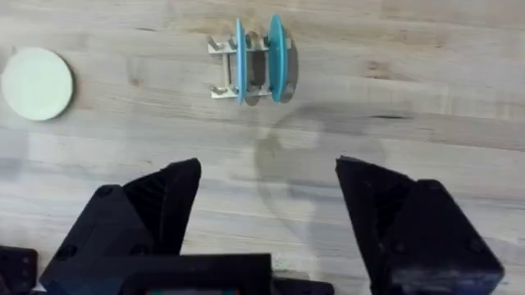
what is distance of the light blue plate at pixel (x=241, y=37) to the camera
I need it in millimeters. Just the number.
368
What would you say the width of the pale yellow plate at pixel (x=37, y=79) is, in millimeters? Just the number.
116
What is the depth value of the pale yellow plate at pixel (x=37, y=79), in millimeters? Just the number.
484
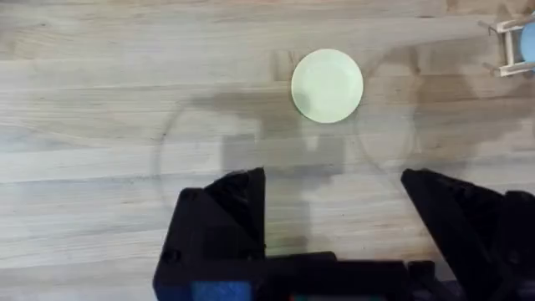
what is distance of the yellow plate at pixel (x=328, y=82) to the camera
I need it in millimeters. Just the number.
483
What would you say the width of the yellow plate at pixel (x=328, y=82) is, in millimeters? Just the number.
114
